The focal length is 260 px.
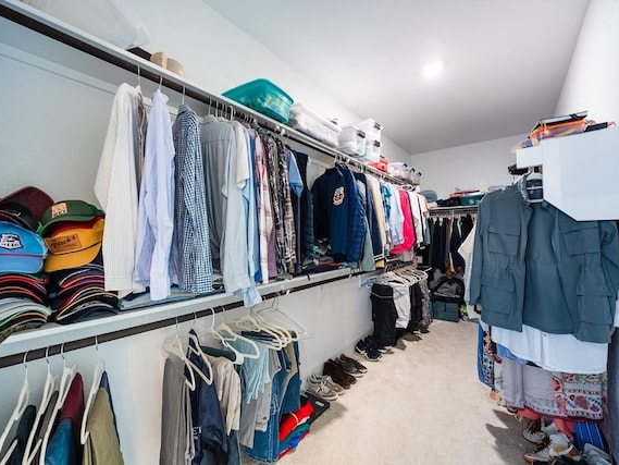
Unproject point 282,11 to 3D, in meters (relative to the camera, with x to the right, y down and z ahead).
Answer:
(-0.18, -1.45, 1.70)

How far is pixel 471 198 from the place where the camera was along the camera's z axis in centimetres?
394

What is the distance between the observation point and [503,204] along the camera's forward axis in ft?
4.83

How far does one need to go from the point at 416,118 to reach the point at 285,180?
105 inches

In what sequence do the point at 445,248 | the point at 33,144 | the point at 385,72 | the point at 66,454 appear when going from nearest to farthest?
1. the point at 66,454
2. the point at 33,144
3. the point at 385,72
4. the point at 445,248

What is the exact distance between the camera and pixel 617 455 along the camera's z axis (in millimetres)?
1269

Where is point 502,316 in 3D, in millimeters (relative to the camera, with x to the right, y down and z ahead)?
(1028, 446, 1396)

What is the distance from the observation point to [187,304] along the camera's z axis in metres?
1.17

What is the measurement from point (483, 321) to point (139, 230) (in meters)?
1.77

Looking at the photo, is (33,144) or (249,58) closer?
(33,144)

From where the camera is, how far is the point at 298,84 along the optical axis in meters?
2.37

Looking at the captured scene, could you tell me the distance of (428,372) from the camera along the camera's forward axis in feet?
8.13

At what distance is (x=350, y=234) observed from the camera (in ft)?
6.59

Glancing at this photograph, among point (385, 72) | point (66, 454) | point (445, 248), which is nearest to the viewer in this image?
point (66, 454)

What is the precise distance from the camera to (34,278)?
0.82 metres

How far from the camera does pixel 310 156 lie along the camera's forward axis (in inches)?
91.4

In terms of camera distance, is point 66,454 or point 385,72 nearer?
point 66,454

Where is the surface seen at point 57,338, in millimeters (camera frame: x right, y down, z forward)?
(-988, 413, 1008)

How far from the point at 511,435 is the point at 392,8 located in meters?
2.89

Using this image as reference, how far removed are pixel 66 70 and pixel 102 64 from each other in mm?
137

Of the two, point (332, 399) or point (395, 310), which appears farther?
point (395, 310)

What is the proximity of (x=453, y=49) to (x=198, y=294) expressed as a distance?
2.55 meters

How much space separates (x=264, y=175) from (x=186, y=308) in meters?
0.84
